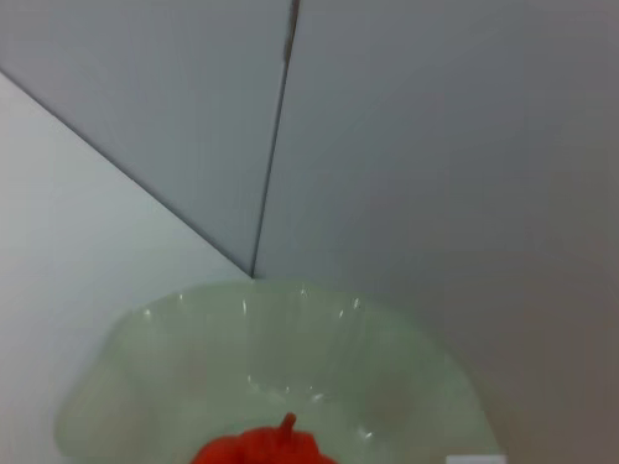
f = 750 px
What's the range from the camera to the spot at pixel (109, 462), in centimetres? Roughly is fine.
36
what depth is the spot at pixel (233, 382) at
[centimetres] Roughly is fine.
44
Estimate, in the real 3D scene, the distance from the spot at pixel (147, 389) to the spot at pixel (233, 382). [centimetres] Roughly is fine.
6
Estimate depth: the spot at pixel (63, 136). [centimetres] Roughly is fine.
66
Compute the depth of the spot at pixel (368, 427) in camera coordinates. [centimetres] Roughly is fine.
44
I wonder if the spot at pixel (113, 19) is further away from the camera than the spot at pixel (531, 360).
Yes
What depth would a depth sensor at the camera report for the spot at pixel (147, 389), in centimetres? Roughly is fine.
41
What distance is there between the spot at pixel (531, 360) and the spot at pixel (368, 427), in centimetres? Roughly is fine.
10
